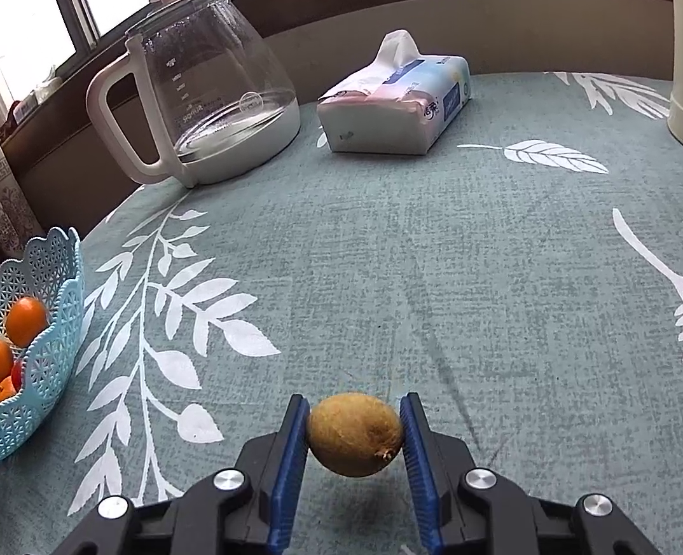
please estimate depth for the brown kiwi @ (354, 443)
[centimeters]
around 10.4 centimeters
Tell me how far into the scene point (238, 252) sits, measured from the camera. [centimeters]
around 24.7 centimeters
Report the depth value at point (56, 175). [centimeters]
around 72.6 centimeters
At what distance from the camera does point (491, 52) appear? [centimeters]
around 42.6 centimeters
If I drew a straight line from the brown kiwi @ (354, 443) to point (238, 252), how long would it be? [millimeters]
around 171 millimeters
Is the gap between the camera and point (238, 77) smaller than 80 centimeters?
yep
